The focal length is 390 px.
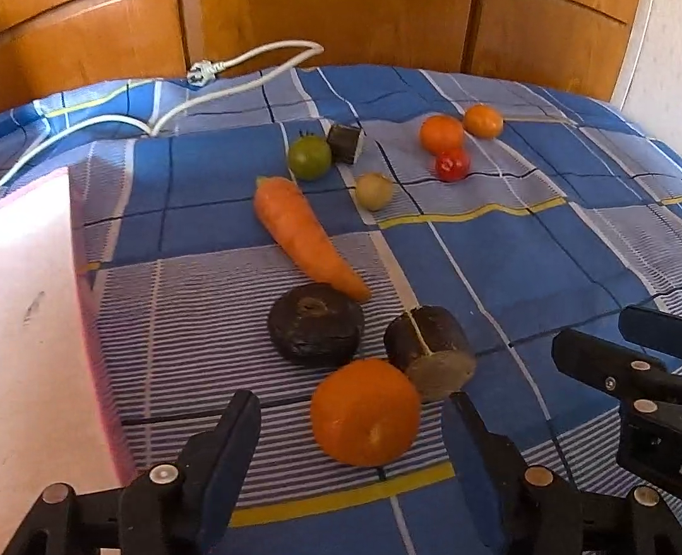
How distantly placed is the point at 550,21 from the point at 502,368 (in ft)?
1.992

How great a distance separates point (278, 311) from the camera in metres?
0.170

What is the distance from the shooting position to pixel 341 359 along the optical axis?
16.5cm

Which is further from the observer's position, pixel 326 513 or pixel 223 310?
pixel 223 310

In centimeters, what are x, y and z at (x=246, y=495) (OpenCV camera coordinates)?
(-3.6, 8.2, 12.8)

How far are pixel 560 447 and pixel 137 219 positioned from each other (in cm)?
28.3

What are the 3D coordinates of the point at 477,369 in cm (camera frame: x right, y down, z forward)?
(6.4, 4.3, 17.0)

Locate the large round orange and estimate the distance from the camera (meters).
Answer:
(366,412), 0.123 meters

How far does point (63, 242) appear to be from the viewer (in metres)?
0.216

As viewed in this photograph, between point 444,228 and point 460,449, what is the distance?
180 millimetres

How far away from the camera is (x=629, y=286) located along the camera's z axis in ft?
0.687

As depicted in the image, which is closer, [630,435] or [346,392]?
[630,435]

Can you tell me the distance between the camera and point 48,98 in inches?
13.40

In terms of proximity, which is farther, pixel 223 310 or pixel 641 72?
pixel 641 72

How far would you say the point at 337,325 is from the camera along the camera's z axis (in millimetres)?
164

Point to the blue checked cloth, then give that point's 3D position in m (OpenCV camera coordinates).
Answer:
(574, 248), at (0.166, -0.023, 0.240)

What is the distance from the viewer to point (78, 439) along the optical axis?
13.1 centimetres

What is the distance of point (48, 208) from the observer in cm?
23.4

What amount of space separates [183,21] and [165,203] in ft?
0.950
